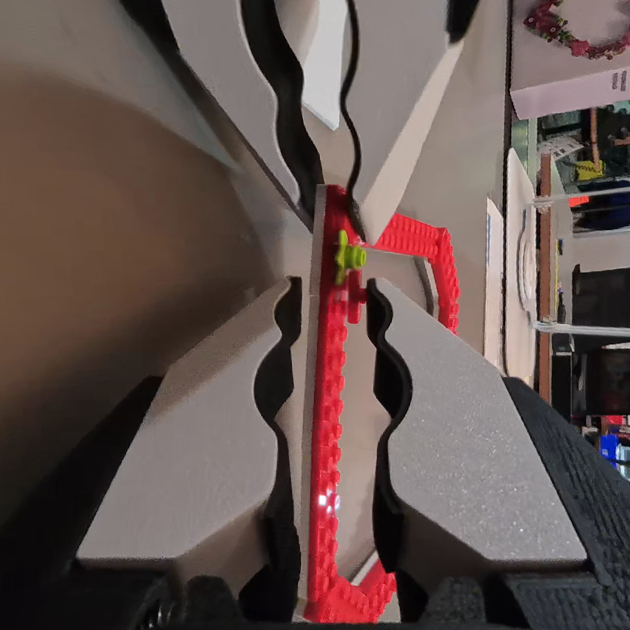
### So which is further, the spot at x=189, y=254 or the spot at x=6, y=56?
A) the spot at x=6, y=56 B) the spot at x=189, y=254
B

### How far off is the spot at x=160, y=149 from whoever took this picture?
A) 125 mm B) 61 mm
A

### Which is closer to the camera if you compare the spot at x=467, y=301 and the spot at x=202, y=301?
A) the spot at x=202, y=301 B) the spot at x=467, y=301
A

